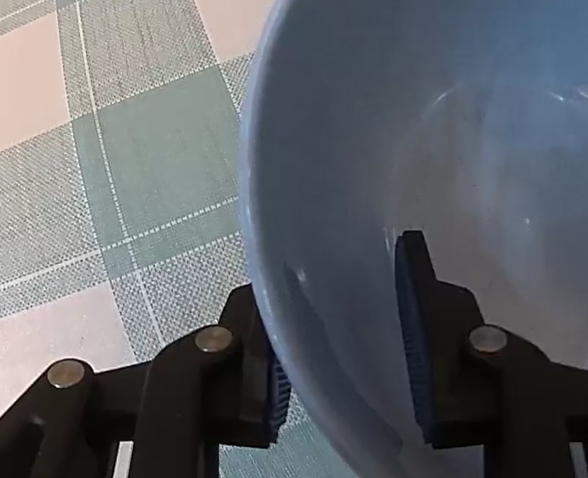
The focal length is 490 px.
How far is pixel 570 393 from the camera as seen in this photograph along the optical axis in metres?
0.077

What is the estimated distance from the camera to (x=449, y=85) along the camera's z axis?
6.25 inches

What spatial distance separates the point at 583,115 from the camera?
0.541ft

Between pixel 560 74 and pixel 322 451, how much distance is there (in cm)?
18.0

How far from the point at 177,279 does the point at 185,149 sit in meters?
0.063

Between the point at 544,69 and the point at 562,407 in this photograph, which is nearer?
the point at 562,407

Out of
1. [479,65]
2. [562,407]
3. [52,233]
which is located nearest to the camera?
[562,407]

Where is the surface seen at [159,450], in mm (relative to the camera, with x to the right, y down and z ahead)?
(-20, 32, 66)

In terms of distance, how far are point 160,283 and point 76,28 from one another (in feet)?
0.523

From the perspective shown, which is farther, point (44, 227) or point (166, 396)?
point (44, 227)

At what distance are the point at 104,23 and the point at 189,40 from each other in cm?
5.7

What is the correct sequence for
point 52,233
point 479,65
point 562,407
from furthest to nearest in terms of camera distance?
point 52,233, point 479,65, point 562,407

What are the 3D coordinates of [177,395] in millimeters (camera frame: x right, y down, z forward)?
(-19, 26, 77)

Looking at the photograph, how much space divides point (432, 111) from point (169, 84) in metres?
0.143

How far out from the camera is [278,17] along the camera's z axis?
0.328 ft

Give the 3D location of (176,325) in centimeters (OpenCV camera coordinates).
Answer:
(-5.1, 4.0, 21.1)

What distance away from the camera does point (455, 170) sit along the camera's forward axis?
0.165 metres

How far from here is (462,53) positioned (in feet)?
0.502

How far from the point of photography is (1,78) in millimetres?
241

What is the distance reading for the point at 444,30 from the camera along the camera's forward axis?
0.475 ft

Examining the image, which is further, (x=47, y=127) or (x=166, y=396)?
(x=47, y=127)

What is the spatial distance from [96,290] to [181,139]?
8.4 centimetres

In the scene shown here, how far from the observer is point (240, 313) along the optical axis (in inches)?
4.02
